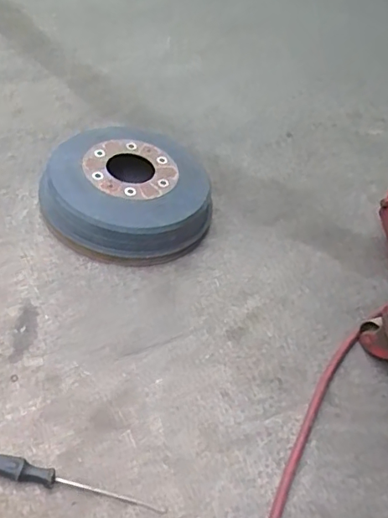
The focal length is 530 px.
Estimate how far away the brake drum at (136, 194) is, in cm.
102.2
